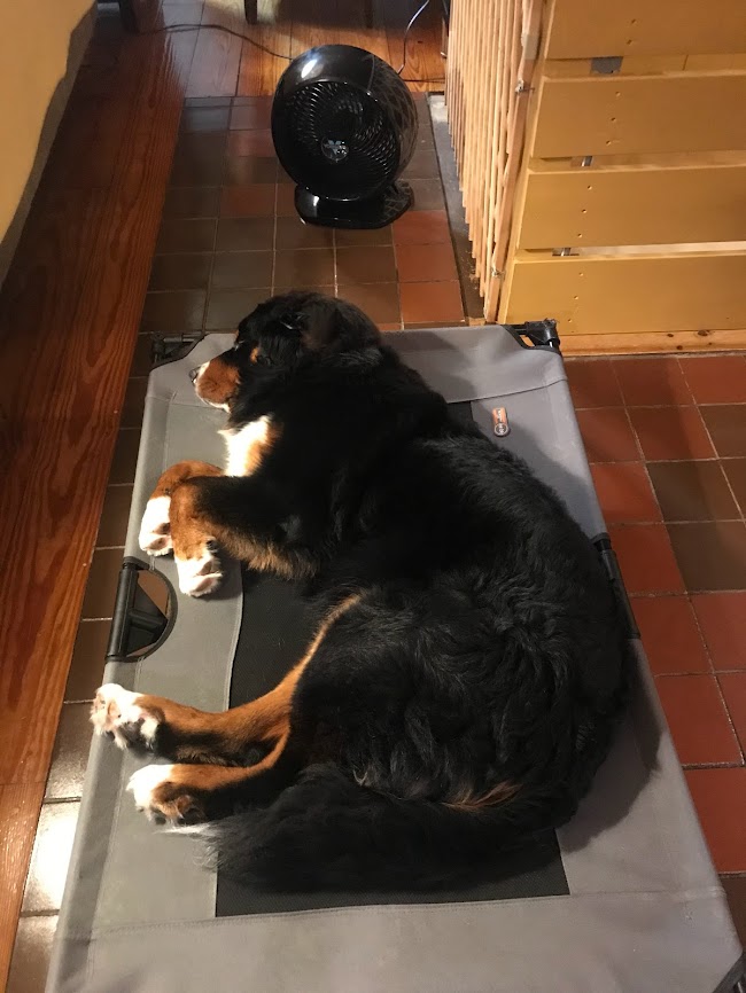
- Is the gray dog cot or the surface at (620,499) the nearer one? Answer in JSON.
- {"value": "gray dog cot"}
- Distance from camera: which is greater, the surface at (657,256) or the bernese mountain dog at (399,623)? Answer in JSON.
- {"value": "surface at (657,256)"}
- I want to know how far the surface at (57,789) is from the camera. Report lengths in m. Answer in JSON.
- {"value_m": 1.62}
